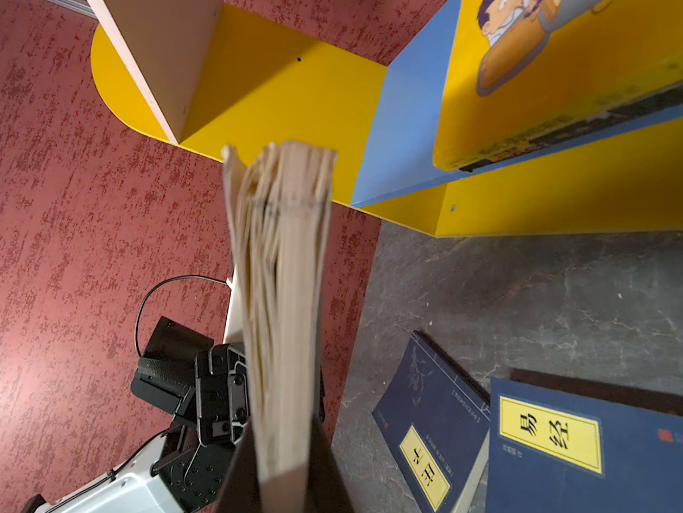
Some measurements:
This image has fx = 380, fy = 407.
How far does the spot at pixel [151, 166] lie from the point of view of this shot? 723 millimetres
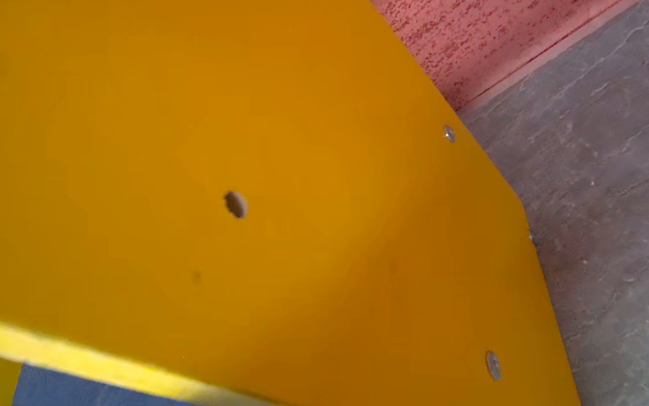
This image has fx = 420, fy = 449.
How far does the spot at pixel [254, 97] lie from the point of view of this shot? 117 millimetres
